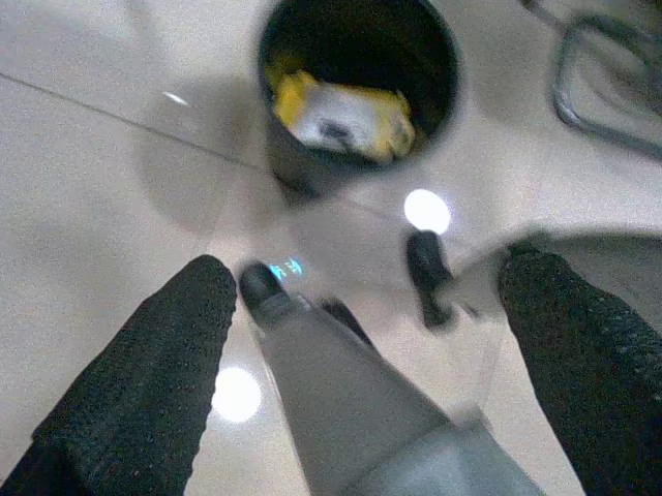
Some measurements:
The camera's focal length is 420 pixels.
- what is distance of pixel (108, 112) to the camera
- Pixel (108, 112) appears at a camera distance of 62.5 centimetres.
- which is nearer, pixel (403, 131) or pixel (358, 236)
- Of the two, pixel (403, 131) and pixel (358, 236), the one nearest the camera is pixel (403, 131).
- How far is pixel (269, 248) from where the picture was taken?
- In this image, the depth of pixel (269, 248) is roughly 66.6 centimetres.
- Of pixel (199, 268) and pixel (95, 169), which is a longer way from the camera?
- Between pixel (95, 169) and pixel (199, 268), the one that lies farther from the camera is pixel (95, 169).
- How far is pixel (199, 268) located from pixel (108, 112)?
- The segment joining pixel (199, 268) and pixel (108, 112) has a length of 64.1 centimetres.
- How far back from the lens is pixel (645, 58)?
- In this image, the depth of pixel (645, 58) is roughly 83.7 centimetres.
